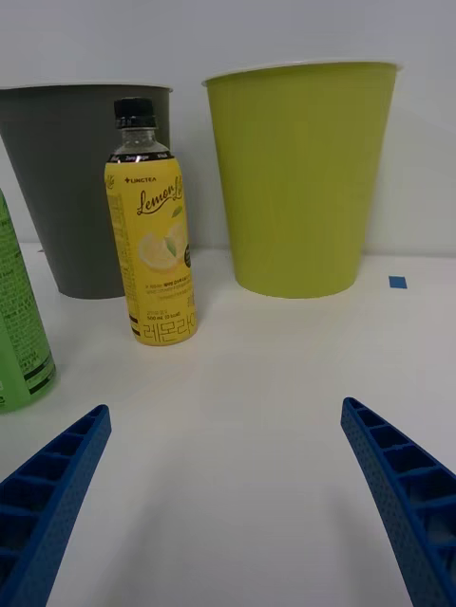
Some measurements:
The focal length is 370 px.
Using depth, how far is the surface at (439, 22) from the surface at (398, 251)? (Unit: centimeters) It's about 27.7 cm.
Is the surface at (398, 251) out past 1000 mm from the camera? no
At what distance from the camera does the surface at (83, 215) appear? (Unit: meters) Estimated at 0.405 m.
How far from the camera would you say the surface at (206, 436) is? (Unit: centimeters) I'd estimate 24.7 cm.
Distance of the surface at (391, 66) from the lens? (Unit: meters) Around 0.338 m.
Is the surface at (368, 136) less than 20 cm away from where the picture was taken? no
